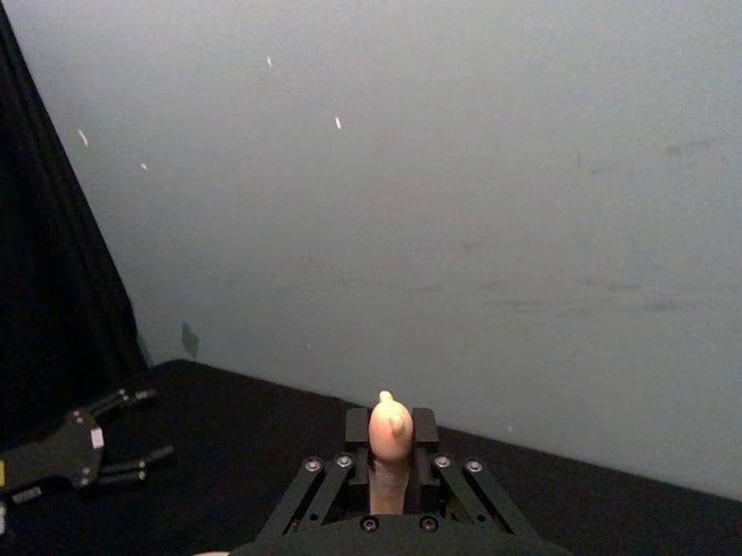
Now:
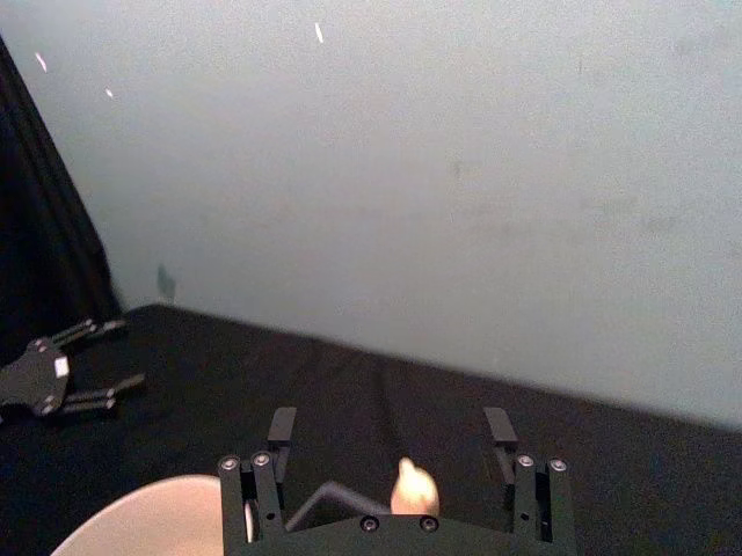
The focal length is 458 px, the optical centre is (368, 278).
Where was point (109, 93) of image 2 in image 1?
[144, 167]
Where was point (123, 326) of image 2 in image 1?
[154, 395]
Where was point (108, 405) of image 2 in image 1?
[140, 477]
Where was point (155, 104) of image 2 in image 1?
[186, 178]
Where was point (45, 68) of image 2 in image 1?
[87, 144]
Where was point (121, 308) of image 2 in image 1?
[145, 362]
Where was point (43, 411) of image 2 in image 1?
[81, 484]
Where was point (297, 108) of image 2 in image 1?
[318, 187]
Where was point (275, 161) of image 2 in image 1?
[297, 233]
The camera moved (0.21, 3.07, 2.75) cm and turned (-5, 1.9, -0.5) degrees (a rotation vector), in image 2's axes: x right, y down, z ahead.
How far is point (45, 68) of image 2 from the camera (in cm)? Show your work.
Match in image 1: (87, 144)
Lens distortion: small
Without the rotation = (87, 144) rotated by (5, -1.9, 0.5) degrees = (58, 93)
Parallax in y = 93 − 68 = 25 px
Pixels from centre = 93 − 278 = -185 px
Depth = (focal length × move down − pixels from centre × move ahead) ÷ parallax = (458 × 3.07 − (-185) × 2.75) ÷ 25 = (1406.06 − (-508.75)) ÷ 25 = 1914.81 ÷ 25 = 76.6 cm
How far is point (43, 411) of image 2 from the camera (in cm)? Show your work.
Match in image 1: (81, 484)
Lens distortion: small
Without the rotation = (81, 484) rotated by (5, -1.9, 0.5) degrees = (68, 439)
Parallax in y = 439 − 411 = 28 px
Pixels from centre = 439 − 278 = 161 px
Depth = (focal length × move down − pixels from centre × move ahead) ÷ parallax = (458 × 3.07 − 161 × 2.75) ÷ 28 = (1406.06 − 442.75) ÷ 28 = 963.31 ÷ 28 = 34.4 cm
